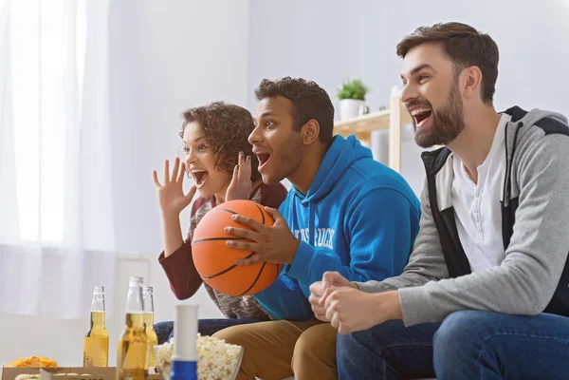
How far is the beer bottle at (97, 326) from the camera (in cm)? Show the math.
Edges: (96, 286), (96, 366)
True span ≈ 22.4 cm
Span in the image = 366 − 286 = 80 px
Focal length ≈ 730 px
Depth = focal length × true span / span in the image = 730 × 22.4 / 80 = 204.4 cm
